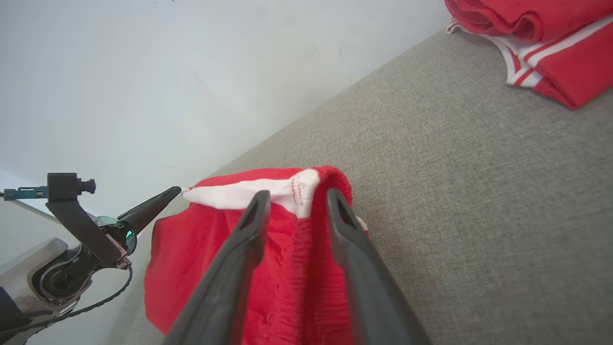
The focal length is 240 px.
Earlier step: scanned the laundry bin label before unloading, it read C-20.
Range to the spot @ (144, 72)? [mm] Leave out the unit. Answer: 443
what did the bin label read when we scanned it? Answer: The bin label read C-20.
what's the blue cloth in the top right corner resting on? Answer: it's red, not blue; on a grey surface
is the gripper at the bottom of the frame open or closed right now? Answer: open, at least partly
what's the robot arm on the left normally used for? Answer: It's used to grasp and move objects.
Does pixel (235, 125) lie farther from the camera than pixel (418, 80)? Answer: yes
